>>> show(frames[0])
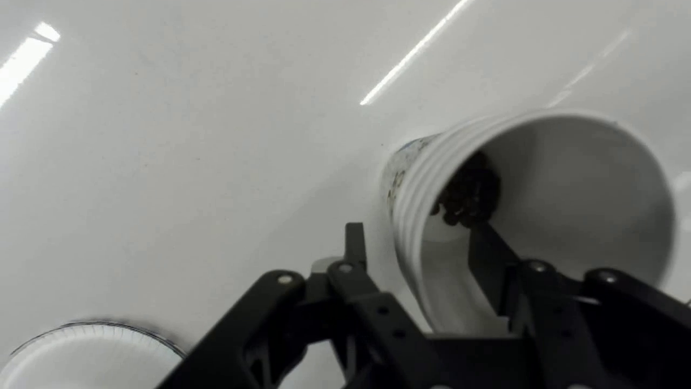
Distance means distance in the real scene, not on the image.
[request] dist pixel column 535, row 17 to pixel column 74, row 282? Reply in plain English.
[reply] As the crow flies, pixel column 535, row 17 to pixel column 74, row 282 is 34.0 cm.
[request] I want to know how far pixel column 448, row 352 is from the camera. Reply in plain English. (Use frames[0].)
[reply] Along the camera's viewing axis, pixel column 448, row 352 is 9.1 cm out.
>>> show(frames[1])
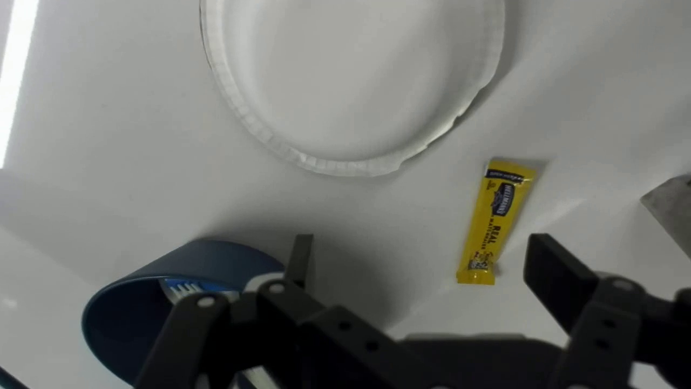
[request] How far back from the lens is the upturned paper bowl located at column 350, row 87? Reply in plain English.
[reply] The upturned paper bowl located at column 350, row 87 lies at roughly 18.3 cm from the camera.
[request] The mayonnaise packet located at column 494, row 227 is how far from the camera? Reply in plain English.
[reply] The camera is separated from the mayonnaise packet located at column 494, row 227 by 27.5 cm.
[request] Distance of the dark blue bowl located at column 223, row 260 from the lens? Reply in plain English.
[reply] Judging by eye, the dark blue bowl located at column 223, row 260 is 27.3 cm from the camera.
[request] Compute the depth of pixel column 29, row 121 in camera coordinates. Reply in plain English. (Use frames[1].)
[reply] Pixel column 29, row 121 appears at a camera distance of 25.9 cm.
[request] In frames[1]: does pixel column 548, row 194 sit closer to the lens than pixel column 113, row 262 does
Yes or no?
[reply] yes
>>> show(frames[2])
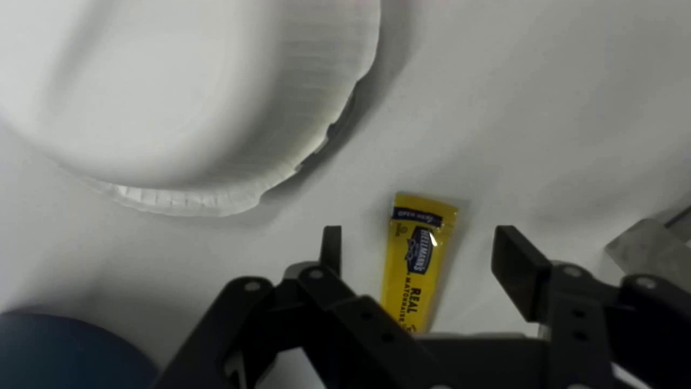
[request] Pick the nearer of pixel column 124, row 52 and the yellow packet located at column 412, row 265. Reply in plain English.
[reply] Out of pixel column 124, row 52 and the yellow packet located at column 412, row 265, closest to the camera is pixel column 124, row 52.
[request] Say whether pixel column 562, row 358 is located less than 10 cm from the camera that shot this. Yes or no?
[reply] yes
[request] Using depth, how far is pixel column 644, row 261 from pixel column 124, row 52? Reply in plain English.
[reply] The vector from pixel column 644, row 261 to pixel column 124, row 52 has a length of 20.8 cm.
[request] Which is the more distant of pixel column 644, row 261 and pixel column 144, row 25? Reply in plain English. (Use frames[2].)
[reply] Measured from the camera, the farther of pixel column 644, row 261 and pixel column 144, row 25 is pixel column 644, row 261.
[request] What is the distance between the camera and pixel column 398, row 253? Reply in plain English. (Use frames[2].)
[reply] In camera coordinates, pixel column 398, row 253 has a depth of 18.3 cm.
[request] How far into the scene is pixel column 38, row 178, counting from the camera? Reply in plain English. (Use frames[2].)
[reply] The photo places pixel column 38, row 178 at a depth of 18.0 cm.
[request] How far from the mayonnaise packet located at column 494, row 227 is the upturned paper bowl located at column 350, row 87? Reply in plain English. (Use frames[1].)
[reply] The estimated distance from the mayonnaise packet located at column 494, row 227 to the upturned paper bowl located at column 350, row 87 is 15.3 cm.
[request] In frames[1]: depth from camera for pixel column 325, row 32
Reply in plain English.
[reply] Measured from the camera, pixel column 325, row 32 is 17.3 cm away.
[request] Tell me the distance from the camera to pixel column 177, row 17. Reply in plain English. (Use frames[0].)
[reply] Measured from the camera, pixel column 177, row 17 is 23.1 cm away.
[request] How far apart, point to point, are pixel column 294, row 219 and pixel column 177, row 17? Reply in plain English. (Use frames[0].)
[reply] Measured point to point, pixel column 294, row 219 and pixel column 177, row 17 are 13.9 cm apart.
